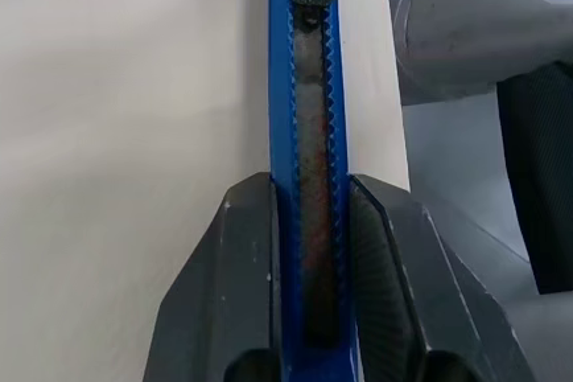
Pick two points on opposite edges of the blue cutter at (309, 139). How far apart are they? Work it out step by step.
Physical size ≈ 1.5 cm
Endpoints: (270, 141), (346, 138)
Size in pixels = √((346 - 270)² + (141 - 138)²) = 76 px
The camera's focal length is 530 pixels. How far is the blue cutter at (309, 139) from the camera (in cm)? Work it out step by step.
Distance = focal length × physical size / size in pixels = 530 × 1.5 / 76 = 10.5 cm
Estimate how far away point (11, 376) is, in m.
0.089
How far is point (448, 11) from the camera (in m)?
0.352
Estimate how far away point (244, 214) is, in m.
0.077
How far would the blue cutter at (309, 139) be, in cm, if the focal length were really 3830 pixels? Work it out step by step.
Distance = focal length × physical size / size in pixels = 3830 × 1.5 / 76 = 75.6 cm
